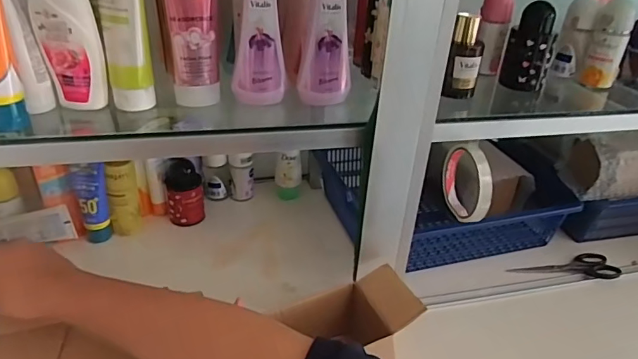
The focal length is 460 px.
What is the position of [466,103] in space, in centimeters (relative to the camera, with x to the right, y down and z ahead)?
(17.3, -8.9, 53.9)

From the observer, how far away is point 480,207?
483 millimetres

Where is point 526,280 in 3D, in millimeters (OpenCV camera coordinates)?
(310, 150, 689)

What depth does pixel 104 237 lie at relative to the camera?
66.8cm

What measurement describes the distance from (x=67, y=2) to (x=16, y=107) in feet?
0.325

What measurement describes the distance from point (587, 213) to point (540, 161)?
10.3cm

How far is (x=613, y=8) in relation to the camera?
546 mm

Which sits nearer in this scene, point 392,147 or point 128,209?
point 392,147

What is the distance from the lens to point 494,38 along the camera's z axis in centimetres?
58.3

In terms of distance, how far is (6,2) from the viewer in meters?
0.372

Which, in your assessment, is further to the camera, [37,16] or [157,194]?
[157,194]

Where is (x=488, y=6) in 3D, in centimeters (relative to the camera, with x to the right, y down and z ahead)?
(21.2, -21.7, 57.4)

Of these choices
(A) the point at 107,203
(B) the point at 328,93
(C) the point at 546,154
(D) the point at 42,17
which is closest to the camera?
(D) the point at 42,17

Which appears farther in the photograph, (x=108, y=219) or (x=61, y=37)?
(x=108, y=219)

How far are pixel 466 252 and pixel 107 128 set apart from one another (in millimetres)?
515

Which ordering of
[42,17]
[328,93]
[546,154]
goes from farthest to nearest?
1. [546,154]
2. [328,93]
3. [42,17]

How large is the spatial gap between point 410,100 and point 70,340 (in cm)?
39.2

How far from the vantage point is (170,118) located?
2.268 ft

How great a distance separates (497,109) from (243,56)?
0.338 m

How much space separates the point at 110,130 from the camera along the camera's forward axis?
0.463 metres

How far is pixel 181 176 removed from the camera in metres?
0.687

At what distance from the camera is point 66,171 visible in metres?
0.612

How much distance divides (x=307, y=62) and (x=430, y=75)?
0.131m
